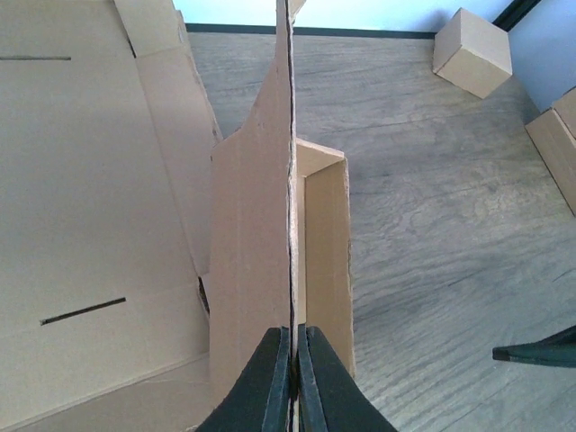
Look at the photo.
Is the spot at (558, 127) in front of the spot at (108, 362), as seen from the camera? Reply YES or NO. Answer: NO
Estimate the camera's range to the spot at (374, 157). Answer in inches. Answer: 18.3 in
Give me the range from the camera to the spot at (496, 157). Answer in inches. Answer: 22.1 in
